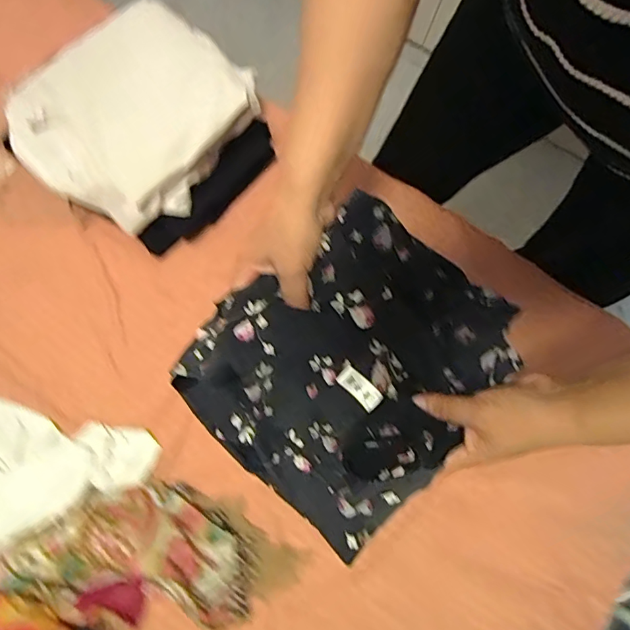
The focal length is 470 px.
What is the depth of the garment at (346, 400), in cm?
40.7
